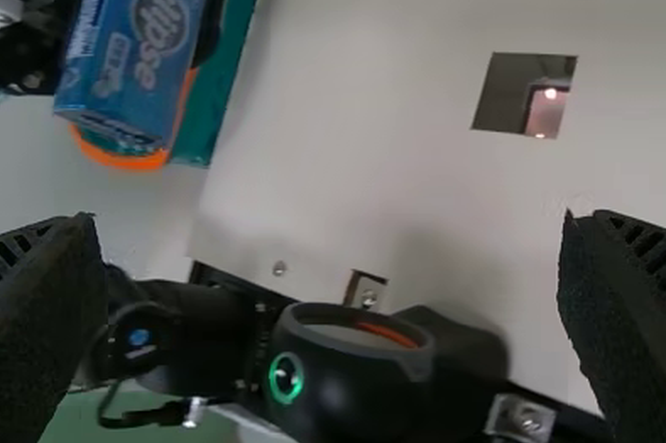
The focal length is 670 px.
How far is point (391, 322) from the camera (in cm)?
41.1
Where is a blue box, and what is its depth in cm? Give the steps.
Location: (139, 16)
Edge pixels: (78, 15), (195, 43)
Span in the image = sqrt((195 - 78)^2 + (43 - 15)^2) = 120 px
Physical span: about 4.1 cm
Distance = focal length * physical span / span in the image = 670 * 4.1 / 120 = 22.9 cm
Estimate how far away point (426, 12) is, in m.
0.556
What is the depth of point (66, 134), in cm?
88.3
